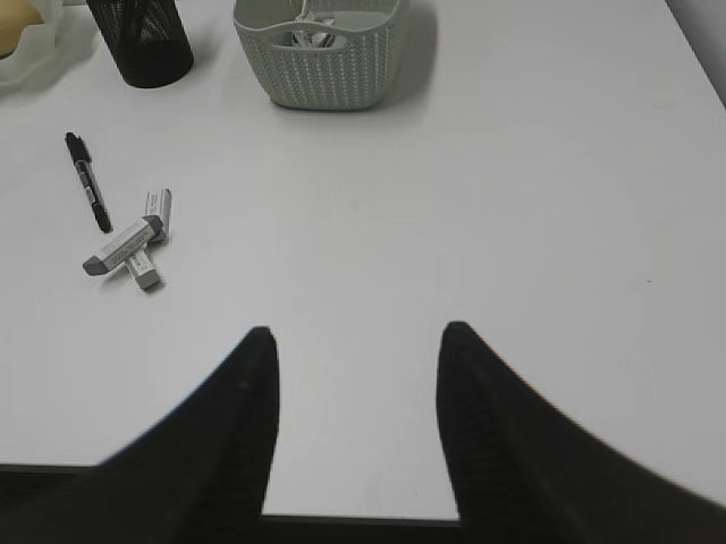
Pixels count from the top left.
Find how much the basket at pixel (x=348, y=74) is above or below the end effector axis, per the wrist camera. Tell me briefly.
Go 1.2 centimeters up.

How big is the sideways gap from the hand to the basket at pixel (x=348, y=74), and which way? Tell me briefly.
From here, 0.2 centimeters to the left.

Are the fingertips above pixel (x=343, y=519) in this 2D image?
Yes.

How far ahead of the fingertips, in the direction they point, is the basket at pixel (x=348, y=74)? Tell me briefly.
Roughly 41.0 centimeters ahead of the tips.

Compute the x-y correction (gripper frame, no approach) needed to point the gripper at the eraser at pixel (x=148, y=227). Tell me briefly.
Shift 15.6 centimeters to the left and 8.7 centimeters down.

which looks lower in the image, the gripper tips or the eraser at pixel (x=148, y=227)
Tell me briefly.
In the image, the gripper tips appear lower than the eraser at pixel (x=148, y=227).

